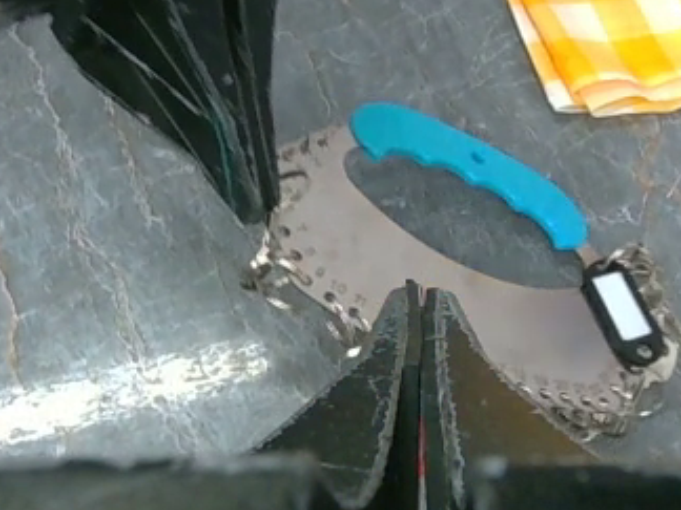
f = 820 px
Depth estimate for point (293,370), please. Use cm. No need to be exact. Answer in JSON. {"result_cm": 33}
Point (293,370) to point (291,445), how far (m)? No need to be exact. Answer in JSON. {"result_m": 0.25}
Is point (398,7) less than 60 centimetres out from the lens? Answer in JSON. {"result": true}
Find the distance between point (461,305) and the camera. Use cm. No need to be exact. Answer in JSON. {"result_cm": 33}
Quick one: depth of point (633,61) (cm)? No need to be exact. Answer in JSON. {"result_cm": 39}
